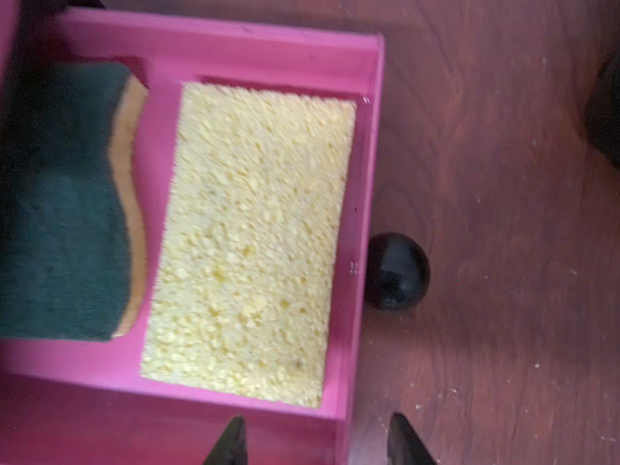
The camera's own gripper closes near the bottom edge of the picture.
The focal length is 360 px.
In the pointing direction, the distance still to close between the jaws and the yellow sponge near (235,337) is 5.6 centimeters.
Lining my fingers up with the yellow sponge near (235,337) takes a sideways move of 3.7 centimeters left.
